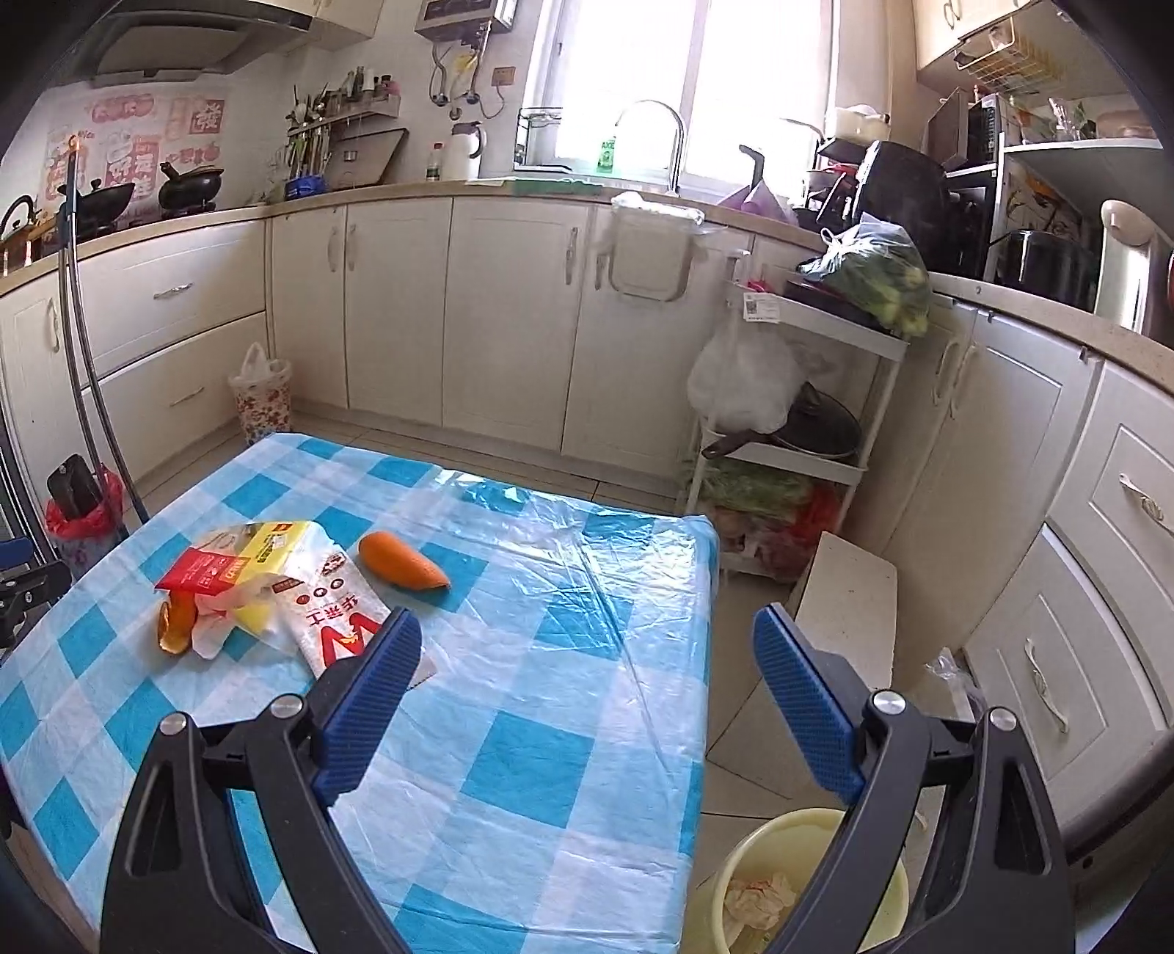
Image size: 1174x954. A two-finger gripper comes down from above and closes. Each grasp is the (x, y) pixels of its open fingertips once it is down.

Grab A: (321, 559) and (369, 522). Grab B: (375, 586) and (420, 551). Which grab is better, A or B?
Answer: B

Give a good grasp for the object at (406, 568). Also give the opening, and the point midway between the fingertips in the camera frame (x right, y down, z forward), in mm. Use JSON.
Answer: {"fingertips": [[371, 592], [419, 543]], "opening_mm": 61, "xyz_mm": [-138, 54, 304]}

